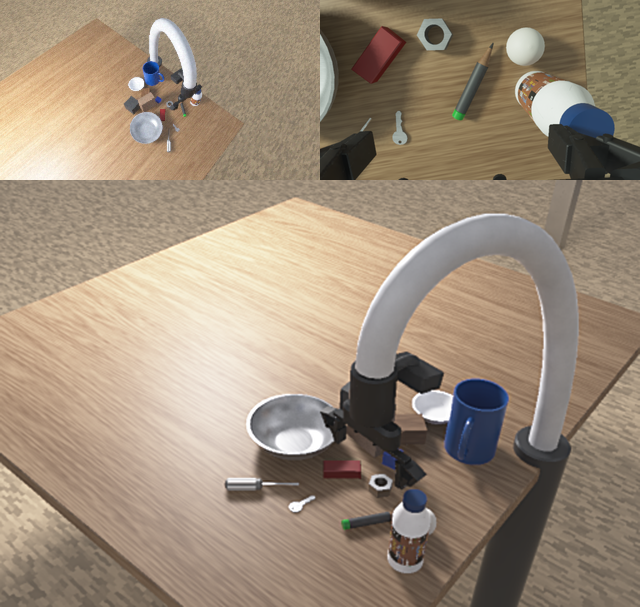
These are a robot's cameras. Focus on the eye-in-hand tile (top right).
the ball at x=525, y=46 depth from viewpoint: 7.6 inches
the bottle at x=561, y=105 z-depth: 5.6 inches
depth reading for the marker at x=472, y=85: 8.8 inches
extra depth of the key at x=399, y=130 over the block at x=378, y=55: 1.4 inches
depth separation the nut at x=426, y=30 to the spot at pixel x=614, y=77: 29.4 inches
depth reading for the spot at pixel x=329, y=47: 7.5 inches
measured distance the block at x=378, y=55 to the ball at x=525, y=46: 6.1 inches
